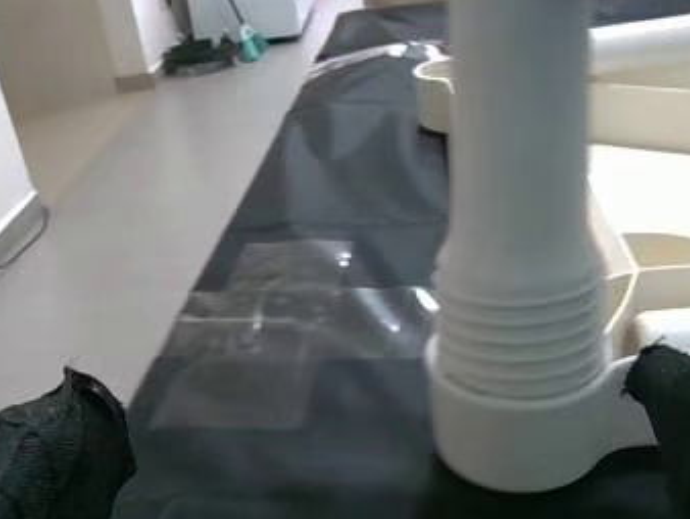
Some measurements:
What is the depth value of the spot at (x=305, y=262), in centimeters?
Roughly 38.8 cm.

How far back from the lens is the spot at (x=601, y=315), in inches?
It's 8.7 in away.

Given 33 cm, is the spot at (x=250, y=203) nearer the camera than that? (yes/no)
no

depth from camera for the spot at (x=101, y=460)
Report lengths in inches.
I'd estimate 3.6 in.

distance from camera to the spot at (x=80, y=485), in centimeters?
Around 8.4 cm.

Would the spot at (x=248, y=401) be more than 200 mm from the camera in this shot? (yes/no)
yes

